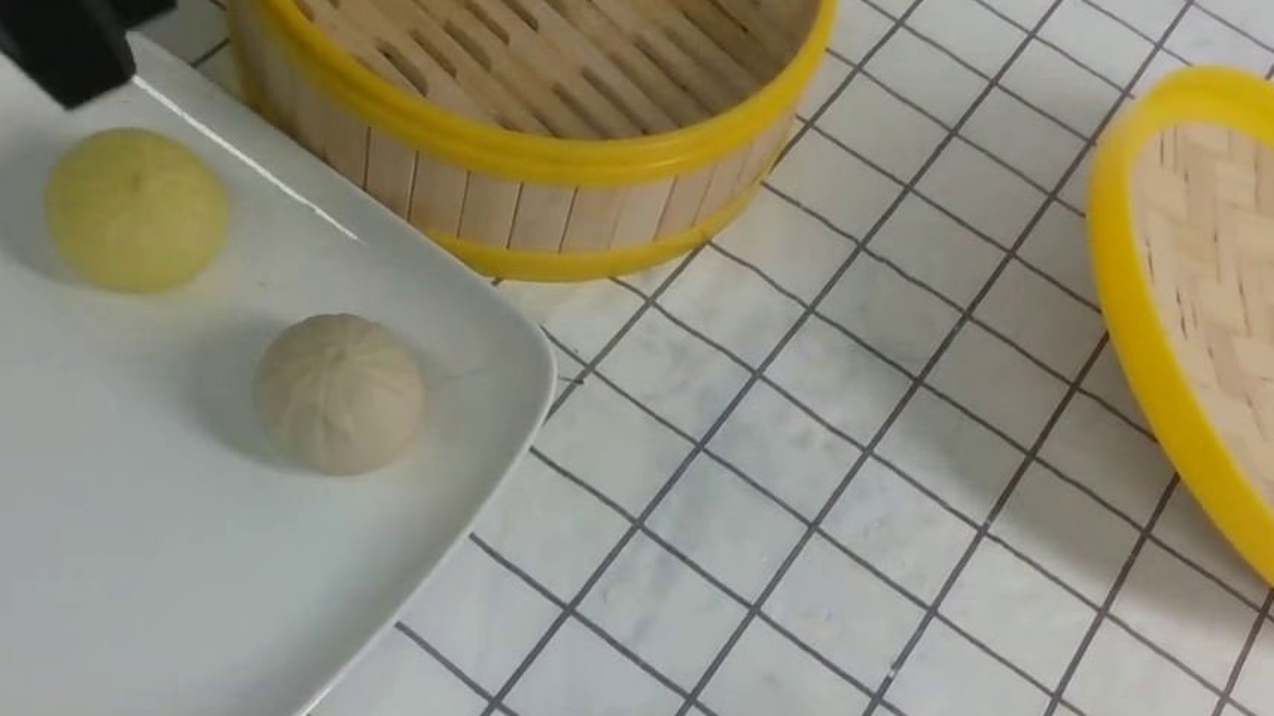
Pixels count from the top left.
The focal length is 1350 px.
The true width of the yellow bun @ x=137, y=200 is 5.6 cm.
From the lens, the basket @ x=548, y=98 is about 49.8 cm away.
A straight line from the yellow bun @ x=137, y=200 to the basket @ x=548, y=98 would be 15.7 cm long.
